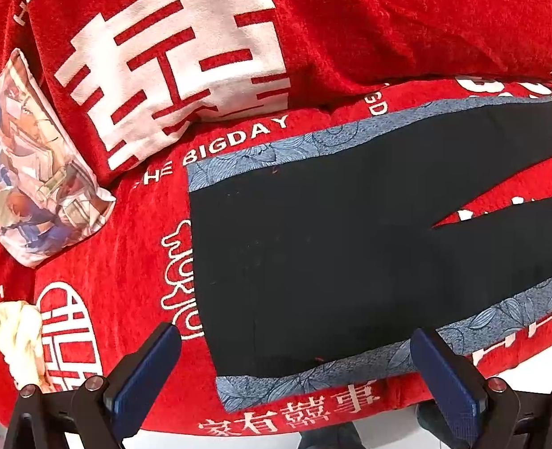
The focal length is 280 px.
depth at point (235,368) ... 29 cm.
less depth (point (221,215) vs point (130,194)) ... Point (221,215).
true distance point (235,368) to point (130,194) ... 34 cm.
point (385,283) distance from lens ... 30 cm.
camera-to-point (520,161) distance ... 30 cm.
